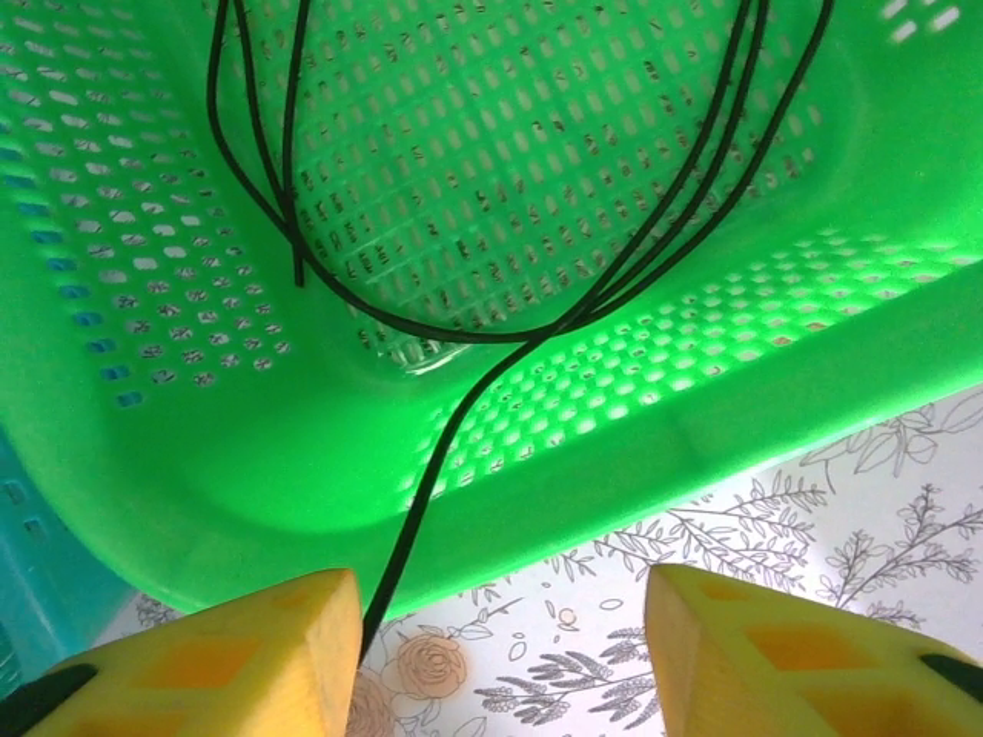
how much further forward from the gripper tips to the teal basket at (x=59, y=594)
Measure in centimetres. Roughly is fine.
3
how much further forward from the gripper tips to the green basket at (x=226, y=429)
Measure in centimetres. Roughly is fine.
7
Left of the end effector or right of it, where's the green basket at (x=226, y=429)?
left
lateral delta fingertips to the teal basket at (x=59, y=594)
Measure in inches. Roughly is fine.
left by 4
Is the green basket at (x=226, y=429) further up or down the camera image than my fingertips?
up
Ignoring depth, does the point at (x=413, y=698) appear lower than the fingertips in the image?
yes
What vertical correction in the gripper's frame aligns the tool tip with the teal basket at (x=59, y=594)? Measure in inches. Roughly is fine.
down by 1
